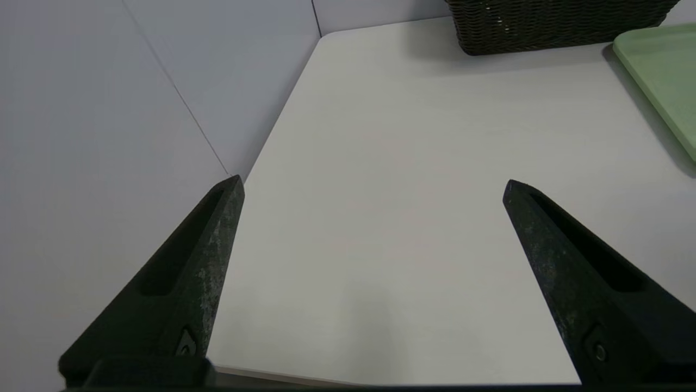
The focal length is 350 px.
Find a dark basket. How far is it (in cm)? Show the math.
Position in the image: (503, 26)
Endpoints: (455, 27), (645, 27)
Size in pixels = 645 - 455 = 190 px
True size ≈ 22.5 cm
Distance = focal length · true size / size in pixels = 350 · 22.5 / 190 = 41.4 cm
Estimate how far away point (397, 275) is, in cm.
28.1
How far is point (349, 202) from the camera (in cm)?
34.8
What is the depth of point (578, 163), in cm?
32.0
